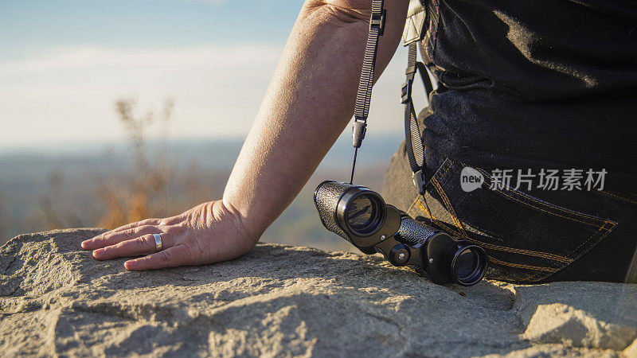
**how far away is the binoculars at pixel column 396, row 235 from the binocular lens at pixel column 363, row 214
No need to be exact. Tell me briefly.**
Straight line: 2 inches.

**Compute the depth of the binocular lens at pixel column 363, row 214 in camera coordinates. No need to be exact. Tell me briefly.**
The camera is 22 inches from the binocular lens at pixel column 363, row 214.

**distance camera the back pocket of jeans
No need to be exact. Tell me briefly.**
That's 23 inches.

**how long is the binoculars actually, not in the image
No need to be exact. Tell me briefly.**
It's about 7 inches long.

**Report the depth value at the binoculars. No need to be exact. Tell me briefly.**
23 inches or so.

